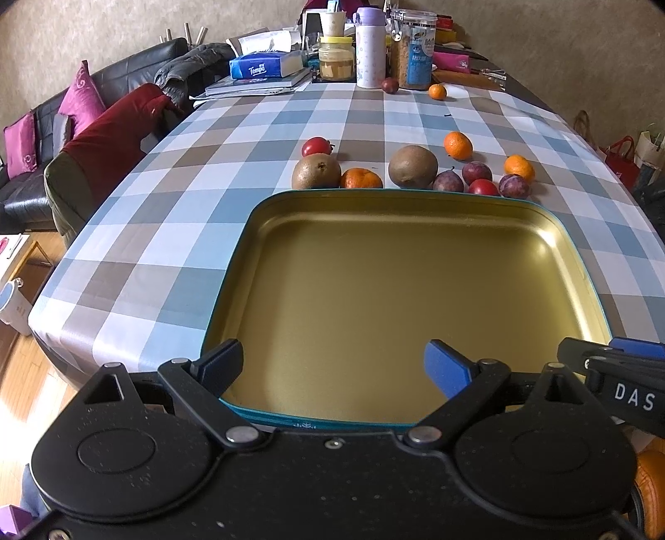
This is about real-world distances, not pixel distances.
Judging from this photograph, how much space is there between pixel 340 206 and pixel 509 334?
0.642ft

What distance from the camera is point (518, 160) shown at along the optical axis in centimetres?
32.0

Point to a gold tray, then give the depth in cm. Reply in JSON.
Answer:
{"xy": [579, 267], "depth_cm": 22.1}

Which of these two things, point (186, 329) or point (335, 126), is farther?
point (335, 126)

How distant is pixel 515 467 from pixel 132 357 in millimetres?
274

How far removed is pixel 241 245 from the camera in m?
0.26

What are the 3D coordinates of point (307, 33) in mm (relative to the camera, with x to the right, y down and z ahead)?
(-96, -813, 826)

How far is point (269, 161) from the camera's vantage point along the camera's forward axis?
1.312ft

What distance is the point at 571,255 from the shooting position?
0.765 feet

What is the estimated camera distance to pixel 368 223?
302 mm

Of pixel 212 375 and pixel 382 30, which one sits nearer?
pixel 212 375

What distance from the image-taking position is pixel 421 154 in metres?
0.31

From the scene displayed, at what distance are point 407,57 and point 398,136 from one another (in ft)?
0.91

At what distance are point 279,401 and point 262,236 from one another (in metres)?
0.16

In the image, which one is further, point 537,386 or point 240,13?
point 240,13

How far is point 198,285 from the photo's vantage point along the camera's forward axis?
26.6 centimetres

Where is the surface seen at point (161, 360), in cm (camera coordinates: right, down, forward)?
(-14.2, 7.3, 21.7)

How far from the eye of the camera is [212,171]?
39.6cm
